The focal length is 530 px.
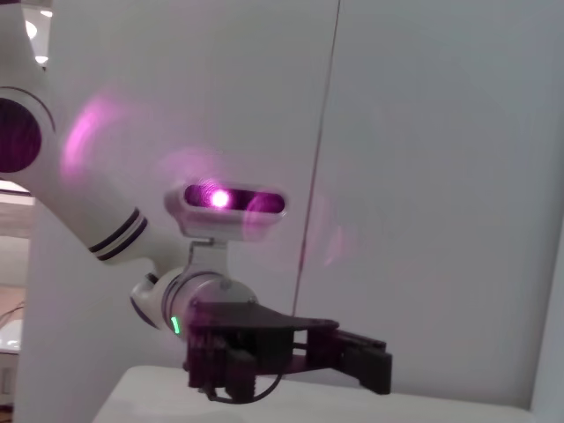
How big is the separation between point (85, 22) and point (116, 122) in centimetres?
13.8

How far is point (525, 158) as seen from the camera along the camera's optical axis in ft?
2.603

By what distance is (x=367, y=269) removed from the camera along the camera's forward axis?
804 millimetres

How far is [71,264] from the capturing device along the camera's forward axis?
77.6 cm

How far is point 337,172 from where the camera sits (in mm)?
780

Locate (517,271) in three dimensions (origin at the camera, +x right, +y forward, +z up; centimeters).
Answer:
(34.8, 81.6, -8.8)

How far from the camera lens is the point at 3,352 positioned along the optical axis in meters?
1.992

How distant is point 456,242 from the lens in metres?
0.805

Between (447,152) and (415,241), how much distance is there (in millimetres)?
140

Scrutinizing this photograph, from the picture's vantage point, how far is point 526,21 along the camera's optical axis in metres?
0.772

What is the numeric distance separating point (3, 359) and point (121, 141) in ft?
5.320

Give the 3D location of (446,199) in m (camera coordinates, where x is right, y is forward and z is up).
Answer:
(0.235, 0.795, 0.021)

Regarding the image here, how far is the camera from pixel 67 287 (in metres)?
0.781

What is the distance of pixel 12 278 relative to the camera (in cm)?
348.2

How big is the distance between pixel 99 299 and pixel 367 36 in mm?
542

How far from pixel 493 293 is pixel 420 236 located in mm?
146

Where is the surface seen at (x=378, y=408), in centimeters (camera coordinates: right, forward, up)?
(12.6, 75.0, -27.2)

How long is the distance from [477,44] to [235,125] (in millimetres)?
365
